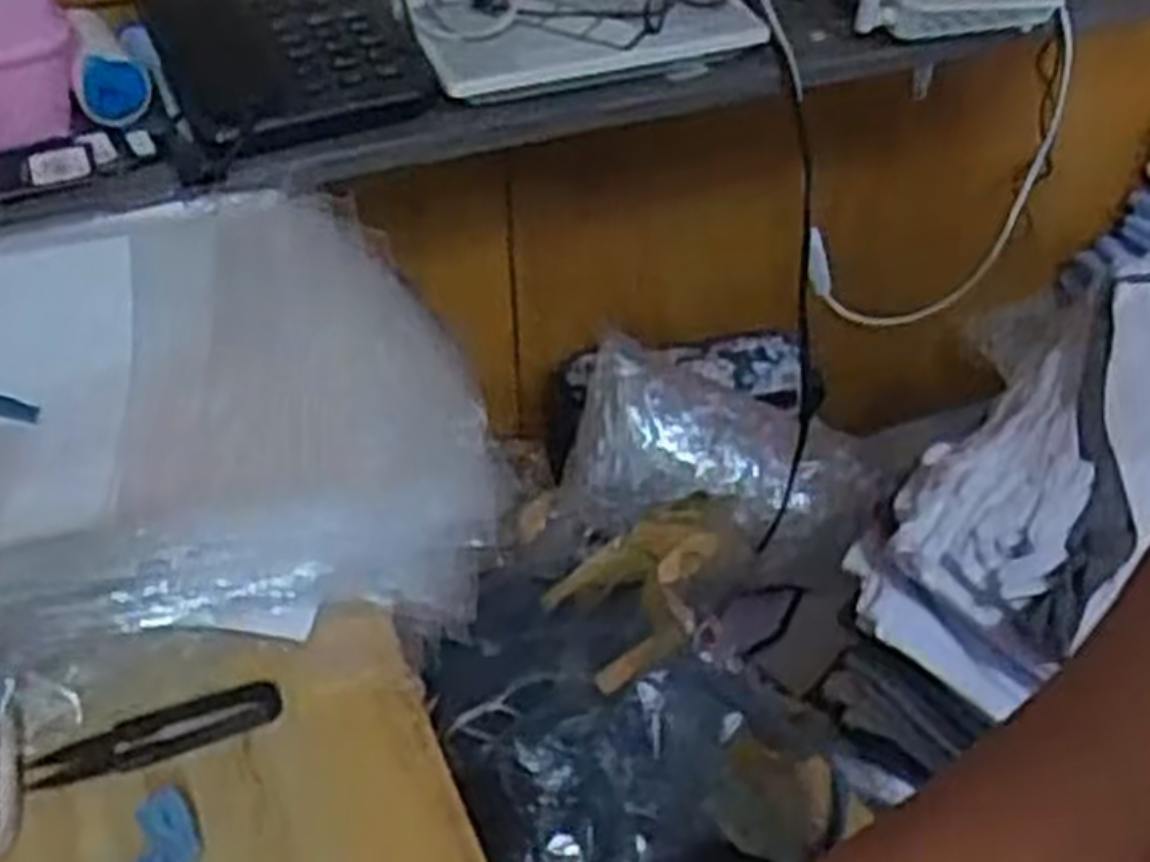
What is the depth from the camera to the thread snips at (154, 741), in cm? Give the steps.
Opposite edges: (22, 782), (281, 694)
Real size parallel to the image plane ≈ 11.1 cm
Size in the image = √((281 − 22)² + (782 − 694)²) = 274 px
Focal length ≈ 1290 px
Distance = focal length × real size / size in the image = 1290 × 11.1 / 274 = 52.3 cm
